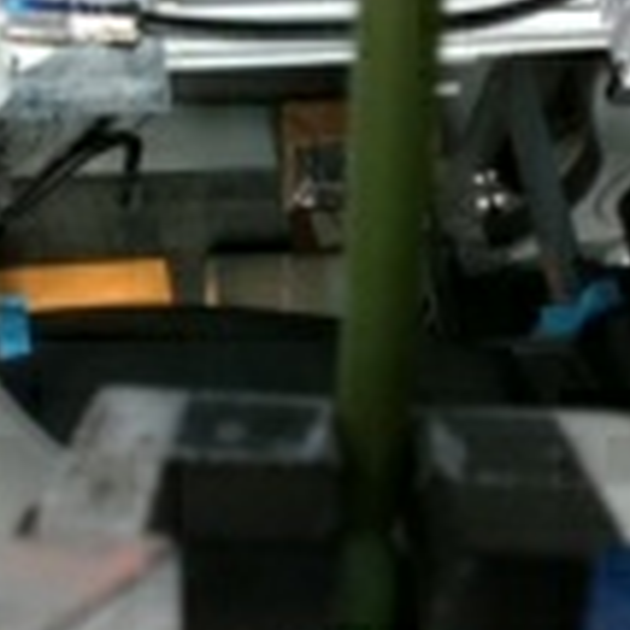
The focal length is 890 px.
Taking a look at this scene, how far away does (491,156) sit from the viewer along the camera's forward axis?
6.154 ft

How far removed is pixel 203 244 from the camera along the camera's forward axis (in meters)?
2.203

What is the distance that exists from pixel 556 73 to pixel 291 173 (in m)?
0.515

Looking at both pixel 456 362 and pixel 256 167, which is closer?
pixel 456 362

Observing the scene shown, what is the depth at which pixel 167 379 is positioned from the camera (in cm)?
99.7

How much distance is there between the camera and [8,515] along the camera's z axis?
242 mm

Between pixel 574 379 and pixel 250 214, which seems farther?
pixel 250 214

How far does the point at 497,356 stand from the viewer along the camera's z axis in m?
1.078

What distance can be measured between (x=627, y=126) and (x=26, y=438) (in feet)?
4.597

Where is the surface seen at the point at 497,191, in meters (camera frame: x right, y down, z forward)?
(0.407, -0.275, 1.995)

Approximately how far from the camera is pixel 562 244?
3.883 feet

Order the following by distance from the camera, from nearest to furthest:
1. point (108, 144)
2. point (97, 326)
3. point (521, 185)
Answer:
point (97, 326) → point (108, 144) → point (521, 185)

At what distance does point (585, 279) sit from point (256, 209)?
42.66 inches

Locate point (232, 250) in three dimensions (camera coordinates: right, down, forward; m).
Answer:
(-0.206, -0.161, 2.233)

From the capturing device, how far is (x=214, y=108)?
164.1 centimetres

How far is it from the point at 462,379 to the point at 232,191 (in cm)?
113.2

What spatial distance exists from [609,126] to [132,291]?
1218mm

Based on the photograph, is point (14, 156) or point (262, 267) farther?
point (262, 267)

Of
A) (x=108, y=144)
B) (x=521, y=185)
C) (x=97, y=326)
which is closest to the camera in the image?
(x=97, y=326)

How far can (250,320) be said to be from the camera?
3.530 ft

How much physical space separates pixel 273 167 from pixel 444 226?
22.16 inches

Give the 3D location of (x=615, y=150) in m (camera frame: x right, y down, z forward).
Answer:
(0.511, -0.280, 1.535)

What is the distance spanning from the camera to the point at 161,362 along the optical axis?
1.015m
